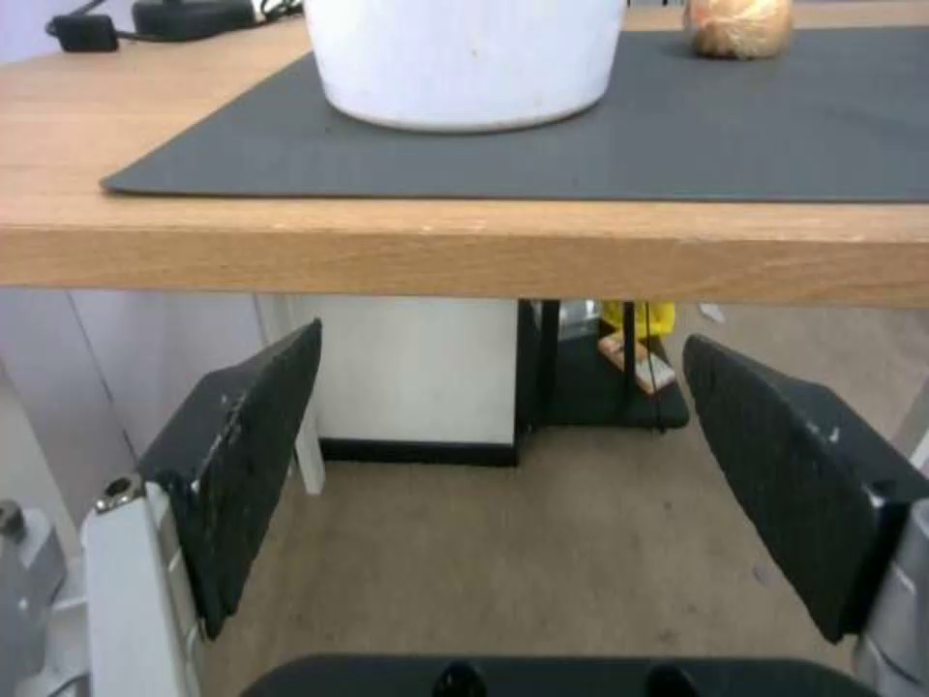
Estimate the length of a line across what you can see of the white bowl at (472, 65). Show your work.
Real size ~ 17.8 cm
Edge pixels: (318, 65), (612, 65)
Size in the image = 612 - 318 = 294 px
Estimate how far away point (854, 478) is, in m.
0.078
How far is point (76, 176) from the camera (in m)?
0.250
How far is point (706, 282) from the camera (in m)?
0.194
